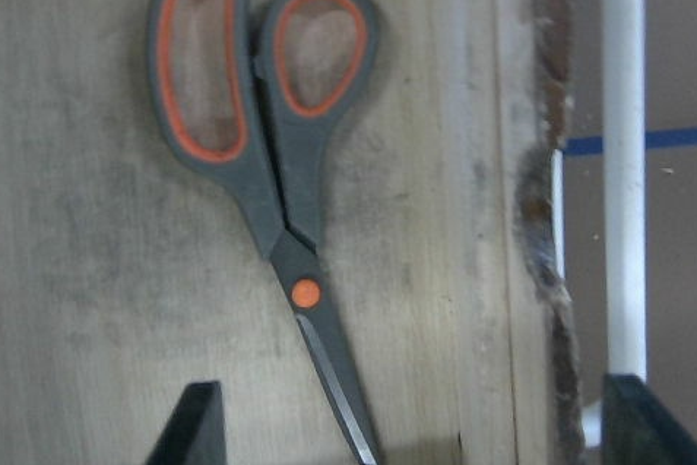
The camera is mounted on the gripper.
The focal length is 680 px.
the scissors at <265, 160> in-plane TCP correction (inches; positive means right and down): (-1.7, -1.9)
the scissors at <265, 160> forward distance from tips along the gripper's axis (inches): 2.9
